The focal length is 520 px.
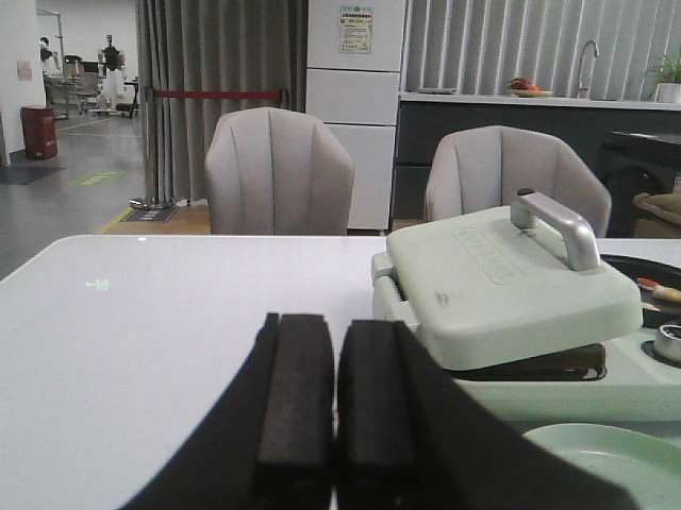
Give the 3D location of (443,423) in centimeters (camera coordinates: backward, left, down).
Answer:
(-7.4, -1.4, 2.7)

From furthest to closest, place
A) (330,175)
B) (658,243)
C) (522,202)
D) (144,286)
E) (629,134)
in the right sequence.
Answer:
(629,134)
(330,175)
(658,243)
(144,286)
(522,202)

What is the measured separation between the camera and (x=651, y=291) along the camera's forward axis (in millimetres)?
587

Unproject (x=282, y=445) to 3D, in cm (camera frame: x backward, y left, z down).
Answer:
(-7.4, 0.8, 3.0)

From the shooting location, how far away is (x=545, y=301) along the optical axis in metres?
0.398

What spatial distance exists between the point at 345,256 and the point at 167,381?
1.331 ft

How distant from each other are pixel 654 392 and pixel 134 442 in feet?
1.311

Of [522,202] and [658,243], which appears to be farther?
[658,243]

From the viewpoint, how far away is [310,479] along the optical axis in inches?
2.86

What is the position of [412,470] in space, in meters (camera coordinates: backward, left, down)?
(-0.076, -0.010, 0.035)

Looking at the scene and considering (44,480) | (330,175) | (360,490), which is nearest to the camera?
(360,490)

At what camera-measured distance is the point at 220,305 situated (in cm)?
63.7

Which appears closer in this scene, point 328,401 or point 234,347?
point 328,401

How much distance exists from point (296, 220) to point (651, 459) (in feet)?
4.840

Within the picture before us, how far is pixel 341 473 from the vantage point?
0.079 m

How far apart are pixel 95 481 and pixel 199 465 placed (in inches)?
14.13

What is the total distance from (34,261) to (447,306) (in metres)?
0.618

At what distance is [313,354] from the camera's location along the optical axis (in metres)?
0.098

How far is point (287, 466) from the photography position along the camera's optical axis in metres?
0.072

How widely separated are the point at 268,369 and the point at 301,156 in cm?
170.2

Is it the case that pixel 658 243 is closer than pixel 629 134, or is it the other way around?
pixel 658 243

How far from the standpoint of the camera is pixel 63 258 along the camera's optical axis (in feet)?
2.523

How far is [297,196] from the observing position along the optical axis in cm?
178.0
